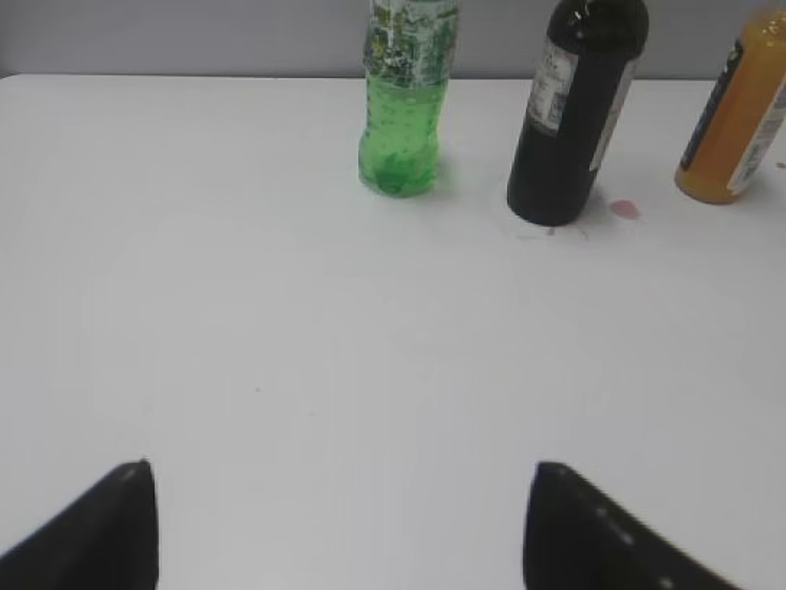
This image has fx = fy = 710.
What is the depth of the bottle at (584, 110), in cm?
46.3
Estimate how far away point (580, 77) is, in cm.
45.1
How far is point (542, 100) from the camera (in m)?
0.478
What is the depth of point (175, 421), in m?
0.407
